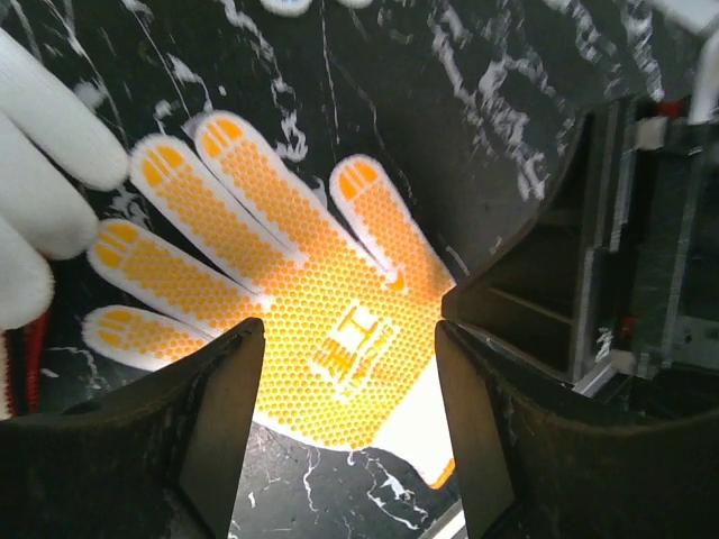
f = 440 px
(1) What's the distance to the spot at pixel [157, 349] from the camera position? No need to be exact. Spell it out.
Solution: Twenty centimetres.
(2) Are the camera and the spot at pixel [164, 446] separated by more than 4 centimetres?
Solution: Yes.
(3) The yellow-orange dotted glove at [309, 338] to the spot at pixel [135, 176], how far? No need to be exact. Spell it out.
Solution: Eleven centimetres.
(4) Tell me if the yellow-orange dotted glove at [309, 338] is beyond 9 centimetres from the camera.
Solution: Yes.
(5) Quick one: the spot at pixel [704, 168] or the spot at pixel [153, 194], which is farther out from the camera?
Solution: The spot at pixel [153, 194].
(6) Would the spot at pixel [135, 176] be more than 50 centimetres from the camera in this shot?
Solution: No.
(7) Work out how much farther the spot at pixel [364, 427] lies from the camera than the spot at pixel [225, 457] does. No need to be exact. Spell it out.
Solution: Thirteen centimetres.
